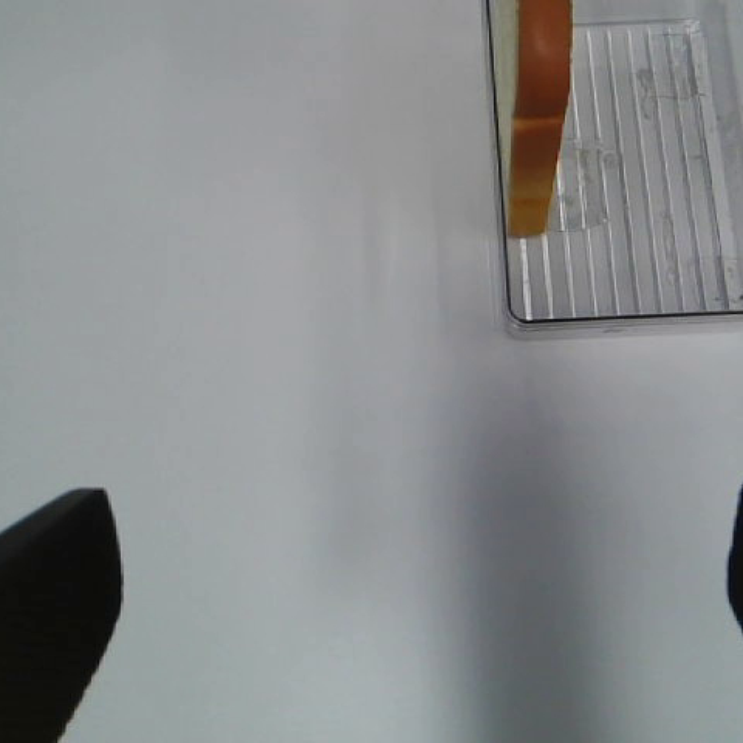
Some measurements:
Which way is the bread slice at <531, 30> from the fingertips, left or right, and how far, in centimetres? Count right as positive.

+4.2

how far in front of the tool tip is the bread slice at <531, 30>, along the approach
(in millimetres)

197

